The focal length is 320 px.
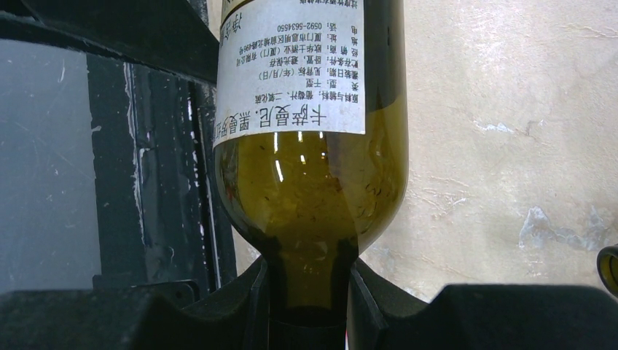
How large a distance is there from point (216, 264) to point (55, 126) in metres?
0.229

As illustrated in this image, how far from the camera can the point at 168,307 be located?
0.034 meters

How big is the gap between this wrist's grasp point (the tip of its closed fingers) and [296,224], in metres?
0.054

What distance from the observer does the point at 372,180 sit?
9.6 cm

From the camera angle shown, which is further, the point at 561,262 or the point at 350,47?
the point at 561,262

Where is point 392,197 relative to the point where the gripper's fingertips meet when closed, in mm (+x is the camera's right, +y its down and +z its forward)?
(28, -30, -43)

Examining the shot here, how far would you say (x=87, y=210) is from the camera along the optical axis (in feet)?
1.033

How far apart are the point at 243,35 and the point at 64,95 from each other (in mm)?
333

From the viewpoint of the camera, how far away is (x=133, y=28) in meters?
0.117

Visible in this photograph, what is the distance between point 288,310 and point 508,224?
0.684ft

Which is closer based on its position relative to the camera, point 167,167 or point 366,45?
point 366,45

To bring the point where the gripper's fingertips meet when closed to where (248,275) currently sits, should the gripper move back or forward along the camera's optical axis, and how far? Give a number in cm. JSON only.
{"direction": "back", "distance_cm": 4.3}

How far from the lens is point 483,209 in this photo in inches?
9.65

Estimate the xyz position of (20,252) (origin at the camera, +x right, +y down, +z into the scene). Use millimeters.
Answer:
(-310, 78, 330)

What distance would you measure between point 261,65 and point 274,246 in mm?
57

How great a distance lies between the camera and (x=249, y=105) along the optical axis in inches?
3.74

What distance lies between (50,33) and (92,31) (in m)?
0.012

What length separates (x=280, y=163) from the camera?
0.304 ft

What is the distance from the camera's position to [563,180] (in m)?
0.234

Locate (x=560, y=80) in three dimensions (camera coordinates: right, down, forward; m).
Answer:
(0.187, -0.075, 0.237)

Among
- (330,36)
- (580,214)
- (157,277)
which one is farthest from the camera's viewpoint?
(157,277)

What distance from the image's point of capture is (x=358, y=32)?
0.313 feet

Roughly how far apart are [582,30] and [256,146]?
28.1cm

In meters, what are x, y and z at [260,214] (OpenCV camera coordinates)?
(-0.017, 0.011, 0.099)

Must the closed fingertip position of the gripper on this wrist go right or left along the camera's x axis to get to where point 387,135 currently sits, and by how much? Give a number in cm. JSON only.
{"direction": "right", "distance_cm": 2.5}

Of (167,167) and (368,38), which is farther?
(167,167)

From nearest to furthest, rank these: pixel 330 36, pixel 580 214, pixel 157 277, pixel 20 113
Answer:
pixel 330 36 → pixel 580 214 → pixel 157 277 → pixel 20 113
